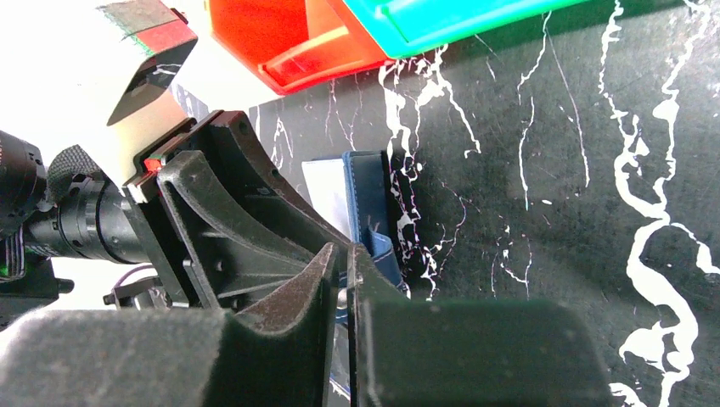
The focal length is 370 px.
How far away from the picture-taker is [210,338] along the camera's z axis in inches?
1.36

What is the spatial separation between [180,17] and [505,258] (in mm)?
193

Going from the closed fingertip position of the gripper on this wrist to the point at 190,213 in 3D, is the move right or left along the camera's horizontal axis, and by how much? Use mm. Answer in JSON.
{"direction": "left", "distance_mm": 70}

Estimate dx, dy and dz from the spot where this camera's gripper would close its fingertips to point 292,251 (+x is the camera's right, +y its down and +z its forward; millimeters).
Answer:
(-27, 5, 40)

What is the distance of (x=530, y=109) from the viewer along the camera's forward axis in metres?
0.173

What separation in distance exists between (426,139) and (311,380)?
171 millimetres

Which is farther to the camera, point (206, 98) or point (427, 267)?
point (206, 98)

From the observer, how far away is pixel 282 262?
0.188 meters

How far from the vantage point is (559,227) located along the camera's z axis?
0.567 feet

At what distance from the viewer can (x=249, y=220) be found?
0.180 meters

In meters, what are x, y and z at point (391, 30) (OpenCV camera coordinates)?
(0.015, -0.083, 0.173)

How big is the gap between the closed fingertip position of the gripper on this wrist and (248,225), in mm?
56

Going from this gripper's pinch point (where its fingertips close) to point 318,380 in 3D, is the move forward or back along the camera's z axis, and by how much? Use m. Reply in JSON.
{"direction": "back", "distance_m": 0.055}

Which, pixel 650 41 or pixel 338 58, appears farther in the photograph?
pixel 338 58

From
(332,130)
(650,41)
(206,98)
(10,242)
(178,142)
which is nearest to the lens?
(650,41)

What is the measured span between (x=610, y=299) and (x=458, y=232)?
81 mm

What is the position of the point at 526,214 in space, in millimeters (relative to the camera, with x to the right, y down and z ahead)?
(83, 4, 184)

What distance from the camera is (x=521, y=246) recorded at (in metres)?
0.189

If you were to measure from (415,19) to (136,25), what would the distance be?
112 mm

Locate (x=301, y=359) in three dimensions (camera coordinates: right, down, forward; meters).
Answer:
(-0.011, 0.028, 0.067)

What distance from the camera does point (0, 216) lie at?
0.168 metres

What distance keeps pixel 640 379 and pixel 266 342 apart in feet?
0.605

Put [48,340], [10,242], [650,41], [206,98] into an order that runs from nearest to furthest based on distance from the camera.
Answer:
[48,340], [650,41], [10,242], [206,98]

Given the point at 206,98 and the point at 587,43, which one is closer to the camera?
the point at 587,43

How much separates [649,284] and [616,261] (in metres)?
0.014

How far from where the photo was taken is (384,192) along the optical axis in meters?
0.256

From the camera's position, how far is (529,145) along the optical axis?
0.177 metres
